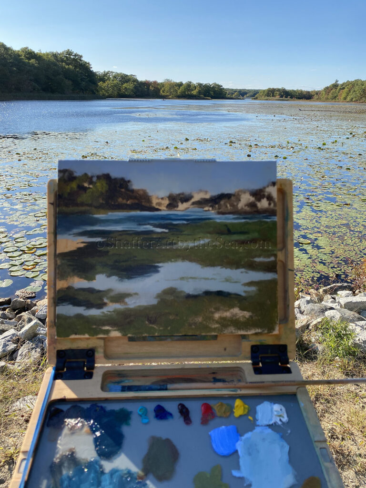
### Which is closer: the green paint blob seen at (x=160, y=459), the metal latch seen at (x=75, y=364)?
green paint blob

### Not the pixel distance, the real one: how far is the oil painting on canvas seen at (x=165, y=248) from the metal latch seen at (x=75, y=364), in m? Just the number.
0.175

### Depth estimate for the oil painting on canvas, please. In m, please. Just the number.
0.566

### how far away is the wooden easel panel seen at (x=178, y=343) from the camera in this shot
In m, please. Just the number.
0.573

